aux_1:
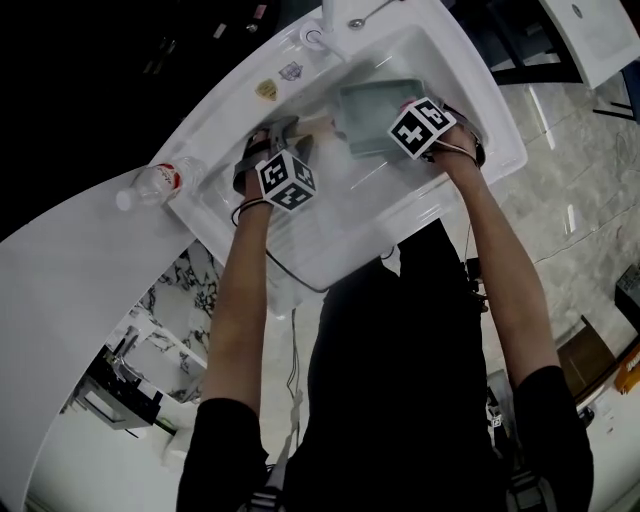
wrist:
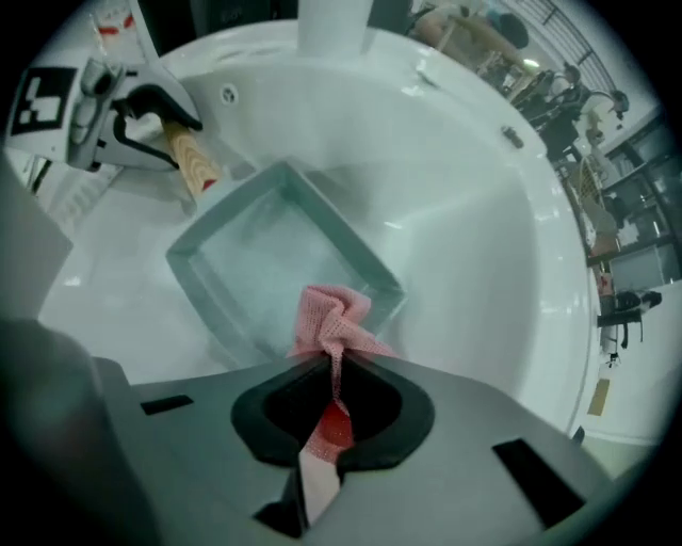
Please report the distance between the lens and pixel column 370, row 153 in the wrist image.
I'd estimate 128 millimetres.

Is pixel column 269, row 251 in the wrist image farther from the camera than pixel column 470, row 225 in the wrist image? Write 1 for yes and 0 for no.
1

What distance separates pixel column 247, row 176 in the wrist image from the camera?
It's roughly 185 millimetres from the lens.

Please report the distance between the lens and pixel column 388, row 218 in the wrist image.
Around 193 millimetres.

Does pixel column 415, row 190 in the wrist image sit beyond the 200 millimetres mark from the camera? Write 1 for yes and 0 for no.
0

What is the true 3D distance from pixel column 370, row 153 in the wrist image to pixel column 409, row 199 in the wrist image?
Somewhere around 65 millimetres.

